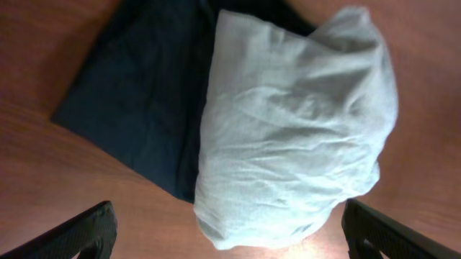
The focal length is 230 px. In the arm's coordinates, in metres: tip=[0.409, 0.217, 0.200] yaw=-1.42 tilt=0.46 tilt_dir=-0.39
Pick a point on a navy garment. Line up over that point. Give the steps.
Navy garment: pixel (132, 105)
Spot straight below the gripper: (198, 160)
Error right in the picture ≈ -0.061 m
Error up in the picture ≈ 0.048 m
Picture right, in the arm's axes = (cos(yaw), sin(yaw)) = (cos(-1.42), sin(-1.42)) = (0.150, -0.989)
Picture up, in the arm's axes = (-sin(yaw), cos(yaw)) = (0.989, 0.150)
Move = error right × picture right + error up × picture up = -0.061 × (0.150, -0.989) + 0.048 × (0.989, 0.150) = (0.038, 0.068) m
Target = tip + move = (0.409, 0.217) + (0.038, 0.068) = (0.447, 0.285) m
Length of the move = √(0.038² + 0.068²) = 0.078 m
Lined up before the move (within 0.02 m)? 0.078 ≥ 0.02, so no
